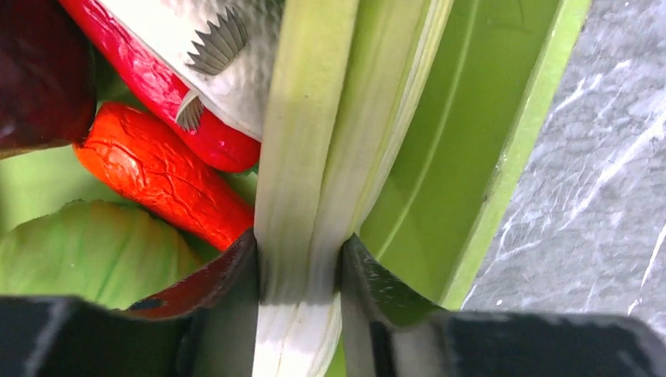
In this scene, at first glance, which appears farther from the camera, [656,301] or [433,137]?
[656,301]

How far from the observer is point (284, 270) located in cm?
12.1

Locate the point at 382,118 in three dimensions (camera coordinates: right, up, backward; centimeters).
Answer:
(1.4, 1.9, -10.3)

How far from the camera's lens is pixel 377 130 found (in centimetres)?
10.4

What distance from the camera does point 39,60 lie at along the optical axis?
4.48 inches

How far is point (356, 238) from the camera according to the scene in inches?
4.82

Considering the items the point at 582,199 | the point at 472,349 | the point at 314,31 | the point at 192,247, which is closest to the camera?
the point at 472,349

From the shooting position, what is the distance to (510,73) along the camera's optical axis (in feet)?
0.383

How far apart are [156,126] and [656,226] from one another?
29.5 centimetres

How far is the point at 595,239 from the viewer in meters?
0.237

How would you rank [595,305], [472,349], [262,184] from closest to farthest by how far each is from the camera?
1. [472,349]
2. [262,184]
3. [595,305]

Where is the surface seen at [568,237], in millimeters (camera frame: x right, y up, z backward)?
(146, -31, -234)

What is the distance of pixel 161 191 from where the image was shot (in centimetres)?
15.0

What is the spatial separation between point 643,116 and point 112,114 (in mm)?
264

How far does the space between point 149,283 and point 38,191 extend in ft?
0.318

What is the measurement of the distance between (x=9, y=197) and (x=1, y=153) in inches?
3.16

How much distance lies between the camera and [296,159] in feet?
0.335

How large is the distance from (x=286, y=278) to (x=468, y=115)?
0.281 feet

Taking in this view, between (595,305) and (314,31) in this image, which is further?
(595,305)

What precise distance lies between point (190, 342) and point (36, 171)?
0.600ft

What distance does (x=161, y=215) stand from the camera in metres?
0.155

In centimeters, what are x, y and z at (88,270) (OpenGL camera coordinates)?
(-8.6, -2.9, -12.5)

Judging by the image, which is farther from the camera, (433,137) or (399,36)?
(433,137)
